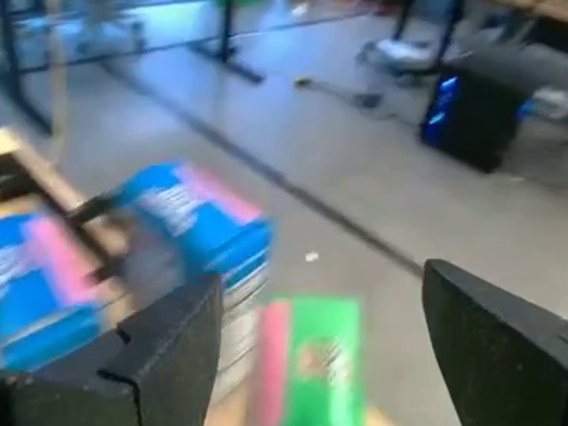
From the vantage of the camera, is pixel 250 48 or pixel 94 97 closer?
pixel 94 97

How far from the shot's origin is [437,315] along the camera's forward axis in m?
0.097

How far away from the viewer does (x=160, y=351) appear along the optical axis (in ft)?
0.215

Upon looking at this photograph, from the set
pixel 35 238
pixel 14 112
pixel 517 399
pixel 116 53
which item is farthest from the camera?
pixel 116 53

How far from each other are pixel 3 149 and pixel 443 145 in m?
2.474

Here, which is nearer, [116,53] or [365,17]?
[116,53]

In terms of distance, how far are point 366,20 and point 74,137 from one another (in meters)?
3.273

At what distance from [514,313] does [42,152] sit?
238.4 cm

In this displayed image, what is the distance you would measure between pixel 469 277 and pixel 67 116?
2677 mm

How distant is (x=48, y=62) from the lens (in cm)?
290.0

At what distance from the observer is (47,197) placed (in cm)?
62.9

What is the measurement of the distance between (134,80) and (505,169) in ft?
7.300

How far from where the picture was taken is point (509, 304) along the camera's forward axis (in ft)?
0.269

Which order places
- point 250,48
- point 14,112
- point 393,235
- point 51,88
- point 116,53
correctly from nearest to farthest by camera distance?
point 393,235
point 14,112
point 51,88
point 116,53
point 250,48

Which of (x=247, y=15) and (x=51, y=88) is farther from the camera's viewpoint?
(x=247, y=15)

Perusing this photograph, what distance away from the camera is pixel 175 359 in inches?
2.80

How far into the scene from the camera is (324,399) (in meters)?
0.160

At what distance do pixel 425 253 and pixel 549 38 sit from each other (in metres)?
1.683

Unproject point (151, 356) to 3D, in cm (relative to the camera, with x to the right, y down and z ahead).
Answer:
(-1.7, 1.8, 6.4)

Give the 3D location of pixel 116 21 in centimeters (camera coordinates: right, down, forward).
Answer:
(-117.2, -134.1, 336.2)

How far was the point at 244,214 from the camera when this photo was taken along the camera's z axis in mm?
232

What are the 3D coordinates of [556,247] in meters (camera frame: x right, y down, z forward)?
(1.225, 0.155, 2.202)

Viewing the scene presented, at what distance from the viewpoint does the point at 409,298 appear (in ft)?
5.925
